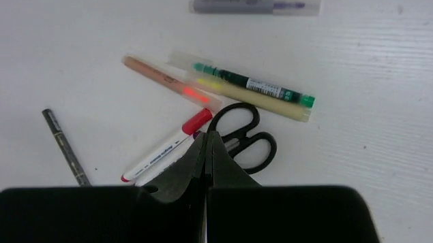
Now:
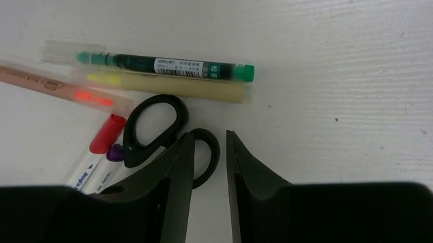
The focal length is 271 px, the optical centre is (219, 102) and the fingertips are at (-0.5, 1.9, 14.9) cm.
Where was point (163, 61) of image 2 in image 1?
[254, 81]
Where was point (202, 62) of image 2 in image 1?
[281, 88]
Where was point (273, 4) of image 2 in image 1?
[337, 61]
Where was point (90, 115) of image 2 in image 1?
[187, 106]
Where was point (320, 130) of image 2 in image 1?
[351, 152]
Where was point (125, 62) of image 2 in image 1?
[227, 76]
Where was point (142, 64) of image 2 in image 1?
[239, 79]
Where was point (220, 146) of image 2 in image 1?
[277, 147]
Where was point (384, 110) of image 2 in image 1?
[400, 148]
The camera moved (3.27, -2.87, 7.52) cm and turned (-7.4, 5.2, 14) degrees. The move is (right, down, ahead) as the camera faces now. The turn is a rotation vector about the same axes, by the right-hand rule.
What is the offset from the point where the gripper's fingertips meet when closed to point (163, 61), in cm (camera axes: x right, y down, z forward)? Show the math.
In image 1: (254, 81)
Lens distortion: small
With the camera's turn undone = (254, 81) rotated by (7.4, -5.2, -14) degrees = (219, 41)
Shift in x = 219 − 163 = 56 px
Pixels from centre = 219 − 219 = 0 px
Depth = (focal length × move right − pixels from centre × move ahead) ÷ shift = (271 × 3.27 − 0 × 7.52) ÷ 56 = (886.17 − 0) ÷ 56 = 886.17 ÷ 56 = 15.8 cm
Right of the camera = (x − centre x) × depth ÷ focal length = (163 − 219) × 15.8 ÷ 271 = -3.3 cm
Down from the camera = (y − centre y) × depth ÷ focal length = (61 − 102) × 15.8 ÷ 271 = -2.4 cm
From the fingertips = (right, down, depth) − fingertips = (-3.3, -2.4, 15.8) − (-0.5, 1.9, 14.9) = (-2.8, -4.3, 0.9) cm
Between the fingers? no
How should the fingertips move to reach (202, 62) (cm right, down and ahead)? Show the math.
In image 1: (281, 88)
Lens distortion: small
With the camera's turn undone = (281, 88) rotated by (7.4, -5.2, -14) degrees = (247, 42)
Shift in x = 247 − 202 = 45 px
Pixels from centre = 247 − 219 = 28 px
Depth = (focal length × move right − pixels from centre × move ahead) ÷ shift = (271 × 3.27 − 28 × 7.52) ÷ 45 = (886.17 − 210.56) ÷ 45 = 675.61 ÷ 45 = 15.0 cm
Right of the camera = (x − centre x) × depth ÷ focal length = (202 − 219) × 15.0 ÷ 271 = -0.9 cm
Down from the camera = (y − centre y) × depth ÷ focal length = (62 − 102) × 15.0 ÷ 271 = -2.2 cm
From the fingertips = (right, down, depth) − fingertips = (-0.9, -2.2, 15.0) − (-0.5, 1.9, 14.9) = (-0.4, -4.1, 0.1) cm
Between the fingers? no
